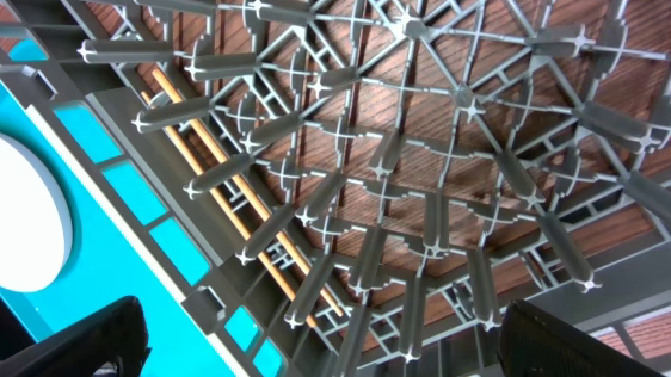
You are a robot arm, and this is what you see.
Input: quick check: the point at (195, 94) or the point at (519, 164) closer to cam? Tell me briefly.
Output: The point at (519, 164) is closer.
